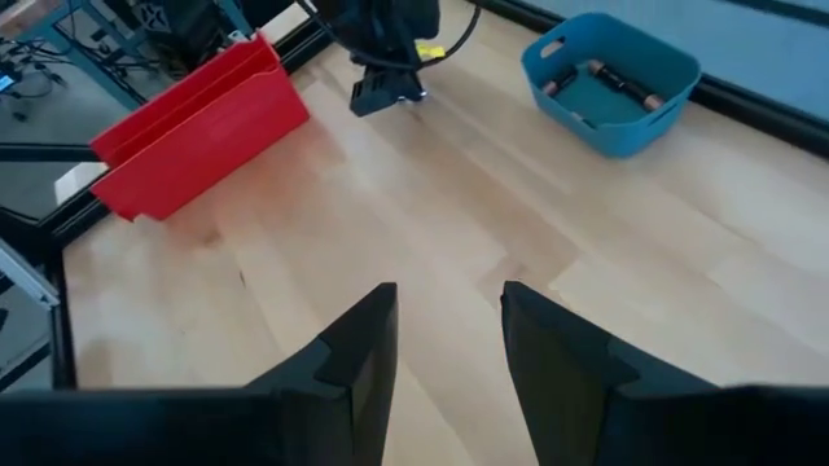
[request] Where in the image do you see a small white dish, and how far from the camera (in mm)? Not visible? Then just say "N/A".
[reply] N/A
